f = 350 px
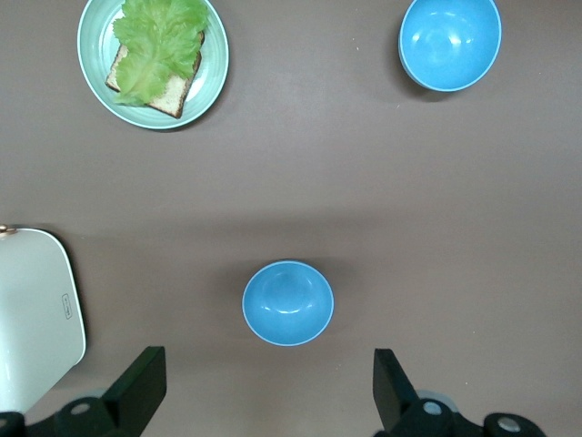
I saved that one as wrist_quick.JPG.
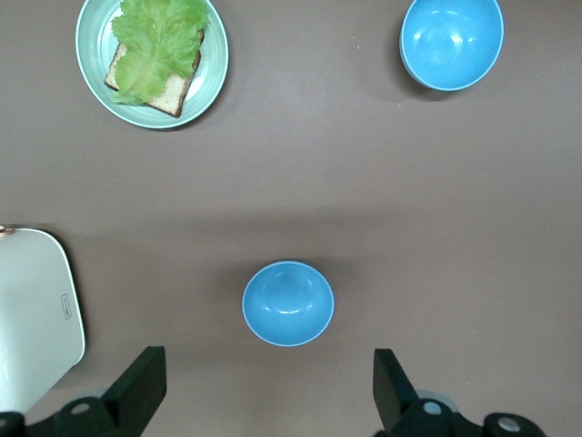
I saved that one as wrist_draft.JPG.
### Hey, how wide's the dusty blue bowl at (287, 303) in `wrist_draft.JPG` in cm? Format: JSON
{"answer_cm": 13.5}

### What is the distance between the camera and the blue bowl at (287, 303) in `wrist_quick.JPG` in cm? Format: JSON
{"answer_cm": 56.4}

